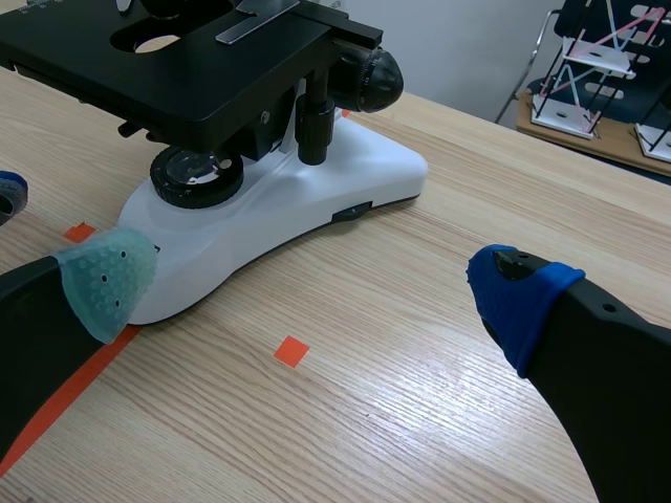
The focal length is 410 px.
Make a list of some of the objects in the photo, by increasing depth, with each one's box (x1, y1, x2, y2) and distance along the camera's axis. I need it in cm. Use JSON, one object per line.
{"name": "black and white microscope", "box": [0, 0, 427, 325], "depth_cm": 19.1}
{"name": "orange tape piece", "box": [0, 326, 140, 478], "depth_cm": 27.4}
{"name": "orange tape piece", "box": [275, 336, 309, 368], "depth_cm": 30.4}
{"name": "orange tape piece", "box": [64, 222, 95, 244], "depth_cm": 35.4}

